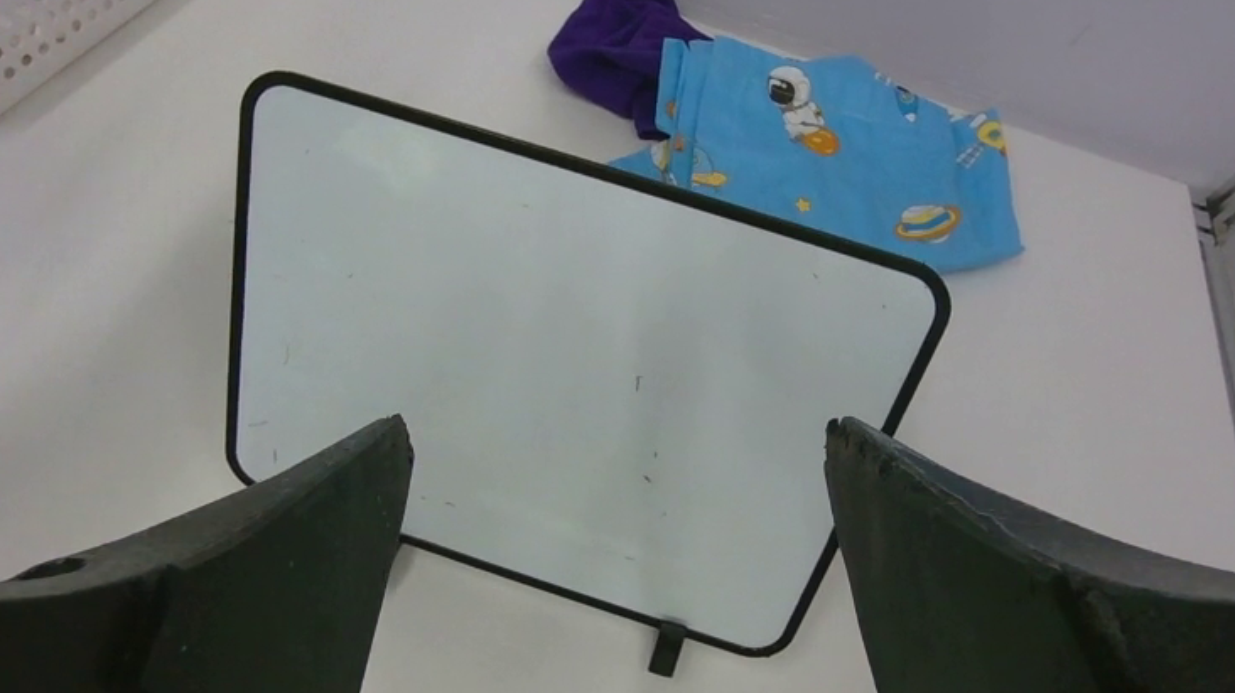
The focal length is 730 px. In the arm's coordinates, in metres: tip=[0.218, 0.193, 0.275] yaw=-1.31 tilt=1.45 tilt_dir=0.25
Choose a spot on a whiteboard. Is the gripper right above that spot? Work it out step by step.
Whiteboard: pixel (613, 336)
Going straight down, the gripper lands at: (552, 654)
Gap right in the picture ≈ 0.013 m
Gap up in the picture ≈ 0.103 m
Picture right, in the arm's axes = (cos(yaw), sin(yaw)) = (cos(-1.31), sin(-1.31)) = (0.258, -0.966)
Picture up, in the arm's axes = (-sin(yaw), cos(yaw)) = (0.966, 0.258)
Move = gap right × picture right + gap up × picture up = 0.013 × (0.258, -0.966) + 0.103 × (0.966, 0.258) = (0.103, 0.014) m
Target = tip + move = (0.218, 0.193) + (0.103, 0.014) = (0.321, 0.207) m
Distance to move = √(0.103² + 0.014²) = 0.104 m
Lined up (within 0.02 m)? 0.104 ≥ 0.02, so no
